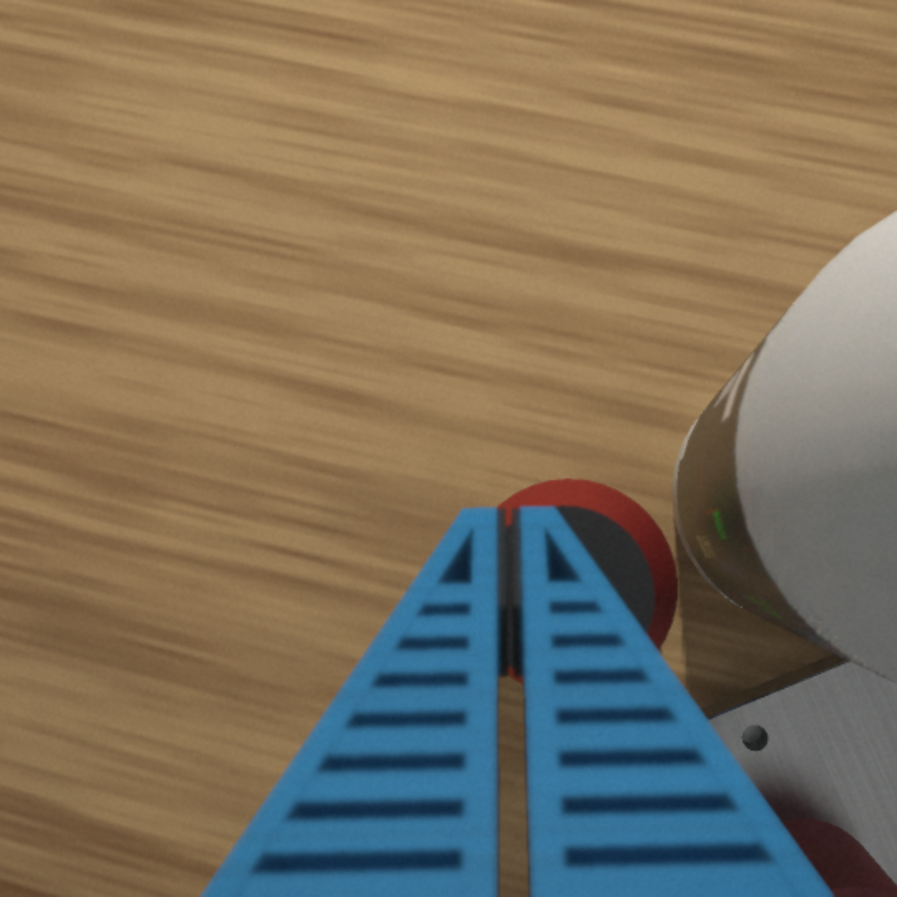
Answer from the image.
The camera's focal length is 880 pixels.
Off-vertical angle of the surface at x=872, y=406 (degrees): 30
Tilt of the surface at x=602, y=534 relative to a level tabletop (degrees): 0
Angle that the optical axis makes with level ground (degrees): 79
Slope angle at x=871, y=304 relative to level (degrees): 60
